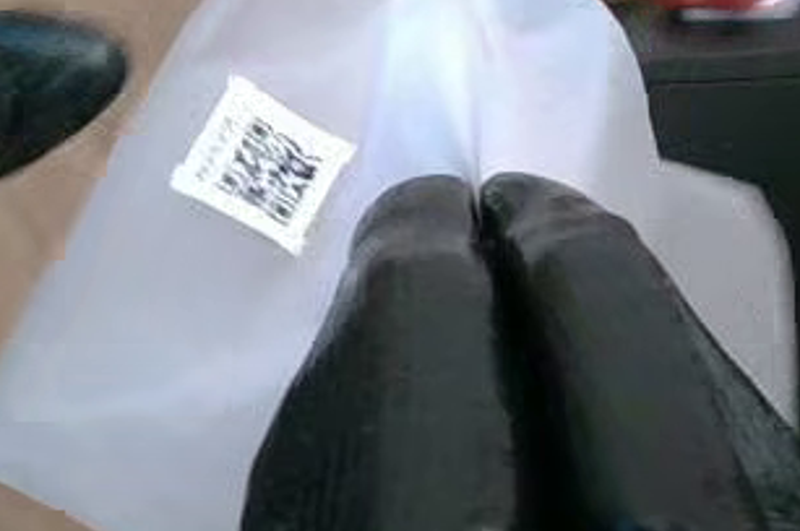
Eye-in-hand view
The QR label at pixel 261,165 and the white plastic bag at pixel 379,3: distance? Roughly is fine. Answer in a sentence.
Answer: The Euclidean distance from the QR label at pixel 261,165 to the white plastic bag at pixel 379,3 measures 2 cm.
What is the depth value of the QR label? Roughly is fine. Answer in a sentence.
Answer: The QR label is at a depth of 11 cm.
